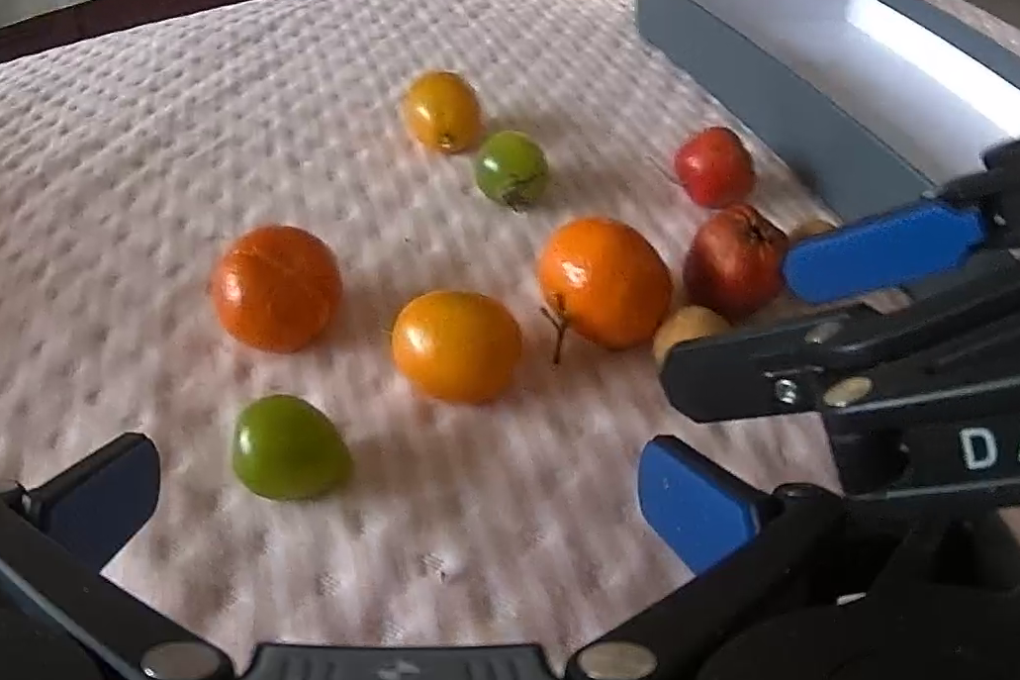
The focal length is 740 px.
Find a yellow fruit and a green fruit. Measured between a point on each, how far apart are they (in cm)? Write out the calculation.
Yellow fruit: pixel (454, 342), depth ~ 19.3 cm
Green fruit: pixel (290, 454), depth ~ 17.4 cm
Offset in the image plane ~ 4.8 cm
Depth offset = 19.3 - 17.4 = 1.9 cm
Distance = sqrt(offset in the image plane**2 + depth offset**2) = sqrt(4.8**2 + 1.9**2) = 5.2 cm
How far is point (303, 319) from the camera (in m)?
0.22
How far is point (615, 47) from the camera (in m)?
0.40
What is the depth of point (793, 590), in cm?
7.1
